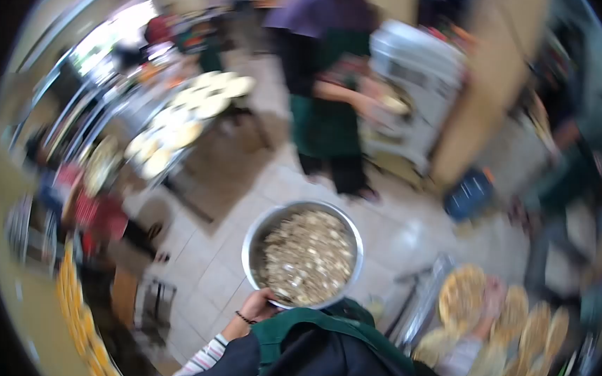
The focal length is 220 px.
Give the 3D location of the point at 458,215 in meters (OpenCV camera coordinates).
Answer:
(1.020, 0.178, 1.119)

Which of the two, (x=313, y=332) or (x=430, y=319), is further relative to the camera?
(x=430, y=319)

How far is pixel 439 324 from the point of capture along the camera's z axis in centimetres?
43.0

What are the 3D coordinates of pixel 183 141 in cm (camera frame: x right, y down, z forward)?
(-65.3, -25.7, 105.2)

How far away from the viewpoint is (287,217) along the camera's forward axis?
0.542 meters

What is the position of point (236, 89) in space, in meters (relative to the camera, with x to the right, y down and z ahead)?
(-0.416, -0.618, 1.216)

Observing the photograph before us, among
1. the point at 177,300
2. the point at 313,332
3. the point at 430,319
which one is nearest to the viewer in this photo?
the point at 313,332

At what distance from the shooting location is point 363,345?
0.211 m

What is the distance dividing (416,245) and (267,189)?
1129mm

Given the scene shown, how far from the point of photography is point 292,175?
61.74 inches

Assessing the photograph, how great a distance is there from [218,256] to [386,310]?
1.181m

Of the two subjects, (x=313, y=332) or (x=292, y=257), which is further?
(x=292, y=257)

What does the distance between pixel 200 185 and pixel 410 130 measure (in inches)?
63.52

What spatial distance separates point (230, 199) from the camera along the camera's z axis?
156.5 centimetres

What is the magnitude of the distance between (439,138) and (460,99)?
291 mm

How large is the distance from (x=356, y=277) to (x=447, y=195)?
113.8 cm

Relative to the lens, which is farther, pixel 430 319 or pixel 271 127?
pixel 271 127

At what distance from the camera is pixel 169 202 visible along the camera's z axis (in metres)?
1.684

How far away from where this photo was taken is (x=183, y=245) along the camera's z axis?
1504mm

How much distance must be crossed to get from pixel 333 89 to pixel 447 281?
27.48 inches

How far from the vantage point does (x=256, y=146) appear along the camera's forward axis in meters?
1.575

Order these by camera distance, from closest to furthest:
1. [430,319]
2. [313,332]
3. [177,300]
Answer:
[313,332], [430,319], [177,300]

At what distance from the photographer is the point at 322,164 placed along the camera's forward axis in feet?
4.203
